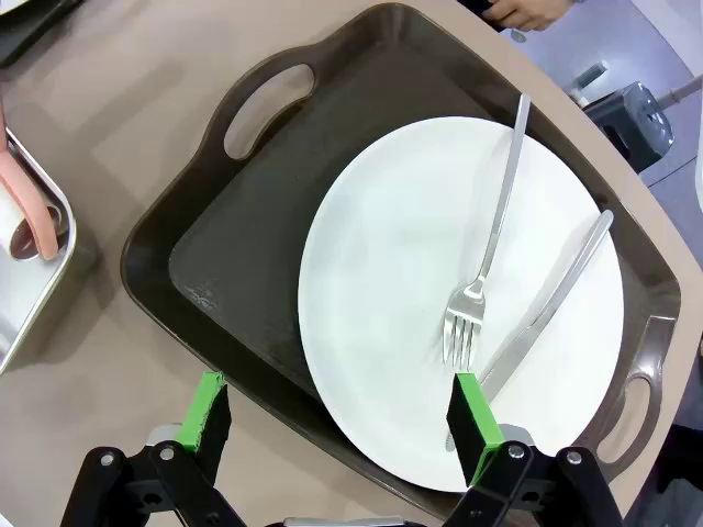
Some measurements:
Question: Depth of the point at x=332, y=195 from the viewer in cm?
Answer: That's 23.9 centimeters.

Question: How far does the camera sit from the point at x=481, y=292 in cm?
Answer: 25.9 centimeters from the camera.

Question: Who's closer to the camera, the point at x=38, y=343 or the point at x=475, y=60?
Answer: Looks like the point at x=38, y=343.

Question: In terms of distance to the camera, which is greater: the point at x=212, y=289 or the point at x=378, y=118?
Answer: The point at x=378, y=118 lies farther out.

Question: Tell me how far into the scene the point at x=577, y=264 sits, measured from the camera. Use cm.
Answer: The point at x=577, y=264 sits about 27.3 centimeters away.

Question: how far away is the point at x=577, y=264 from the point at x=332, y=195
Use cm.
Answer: 19.1 centimeters

